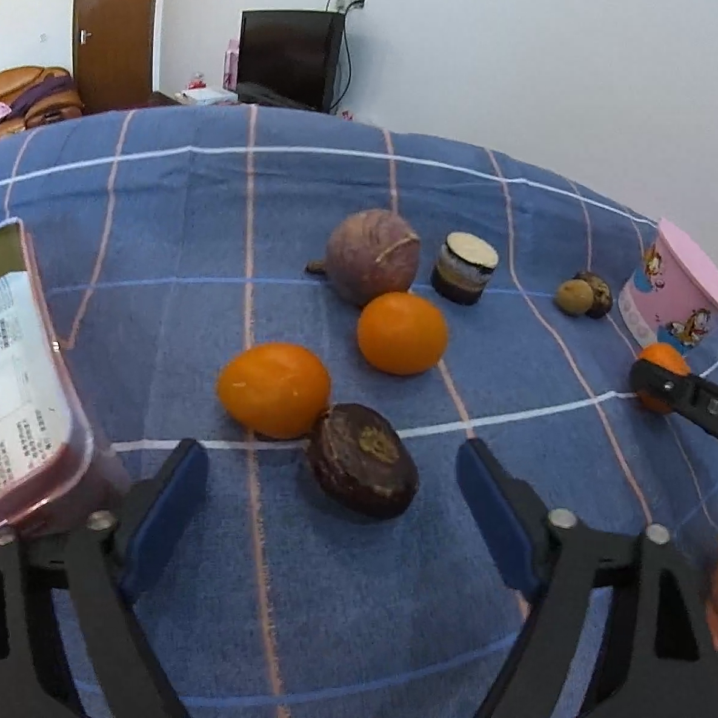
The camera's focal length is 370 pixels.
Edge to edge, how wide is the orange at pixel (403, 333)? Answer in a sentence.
The breadth of the orange at pixel (403, 333) is about 40 millimeters.
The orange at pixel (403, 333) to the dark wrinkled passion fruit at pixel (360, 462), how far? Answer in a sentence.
Going straight from the orange at pixel (403, 333) to the dark wrinkled passion fruit at pixel (360, 462) covers 61 millimeters.
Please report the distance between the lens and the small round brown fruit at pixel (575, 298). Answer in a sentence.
The distance between the lens and the small round brown fruit at pixel (575, 298) is 214 millimeters.
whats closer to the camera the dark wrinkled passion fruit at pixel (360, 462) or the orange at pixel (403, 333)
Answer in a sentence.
Of the dark wrinkled passion fruit at pixel (360, 462) and the orange at pixel (403, 333), the lower depth value goes to the dark wrinkled passion fruit.
